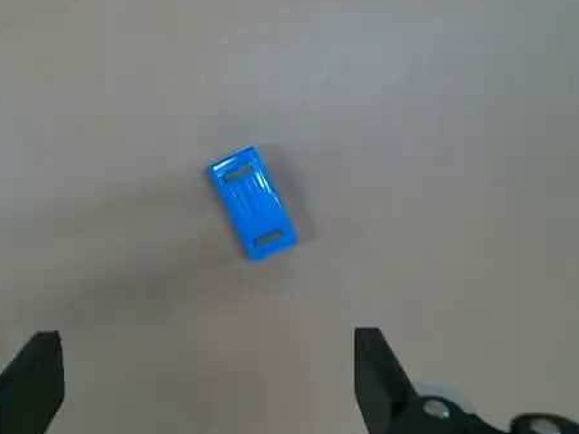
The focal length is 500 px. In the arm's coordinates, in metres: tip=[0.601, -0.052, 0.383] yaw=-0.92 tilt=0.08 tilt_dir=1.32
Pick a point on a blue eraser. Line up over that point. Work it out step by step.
Blue eraser: at (240, 176)
Where the gripper would land: (249, 195)
Error right in the image: about -0.008 m
Error up in the image: about 0.019 m
Image right, in the arm's axes = (cos(yaw), sin(yaw)) = (cos(-0.92), sin(-0.92)) = (0.606, -0.796)
Image up, in the arm's axes = (-sin(yaw), cos(yaw)) = (0.796, 0.606)
Move = error right * image right + error up * image up = -0.008 * (0.606, -0.796) + 0.019 * (0.796, 0.606) = (0.010, 0.018) m
Goal = tip + move = (0.601, -0.052) + (0.010, 0.018) = (0.611, -0.034) m
Length of the move = sqrt(0.010^2 + 0.018^2) = 0.021 m
Already lined up (within 0.02 m)? 0.021 >= 0.02, so no
